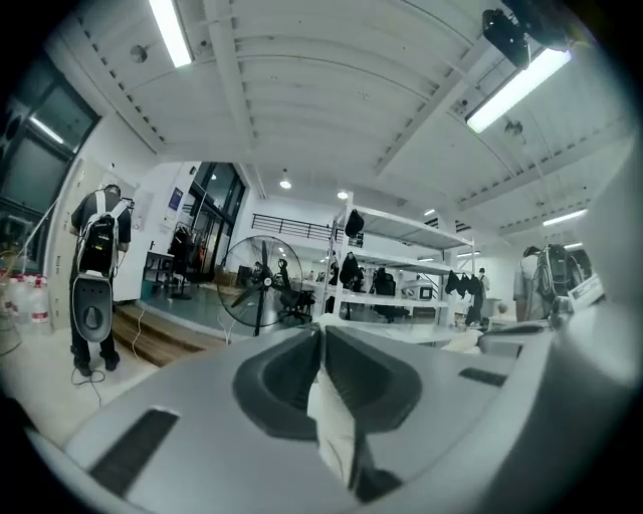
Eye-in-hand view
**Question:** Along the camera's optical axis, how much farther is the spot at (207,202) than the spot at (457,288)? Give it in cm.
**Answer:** Close to 236 cm.

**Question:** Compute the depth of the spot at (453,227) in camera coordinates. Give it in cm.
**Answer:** The depth is 219 cm.

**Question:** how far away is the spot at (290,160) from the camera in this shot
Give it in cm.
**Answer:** Looks like 192 cm.

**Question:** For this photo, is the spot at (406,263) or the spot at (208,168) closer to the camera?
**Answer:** Should be the spot at (406,263).

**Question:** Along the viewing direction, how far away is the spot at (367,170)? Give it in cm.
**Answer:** It's about 206 cm away.

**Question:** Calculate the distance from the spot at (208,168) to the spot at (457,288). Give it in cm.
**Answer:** About 610 cm apart.

